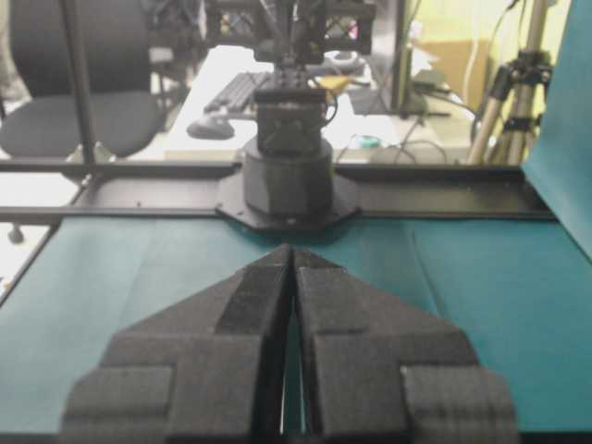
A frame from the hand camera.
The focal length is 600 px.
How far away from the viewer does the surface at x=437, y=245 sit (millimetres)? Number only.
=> 561
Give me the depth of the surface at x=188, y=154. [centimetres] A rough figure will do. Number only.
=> 102
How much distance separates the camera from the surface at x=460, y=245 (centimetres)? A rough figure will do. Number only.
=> 56
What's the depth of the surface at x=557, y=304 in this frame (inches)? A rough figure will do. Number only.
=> 19
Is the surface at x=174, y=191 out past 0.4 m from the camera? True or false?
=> true
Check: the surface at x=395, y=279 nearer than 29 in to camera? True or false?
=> true
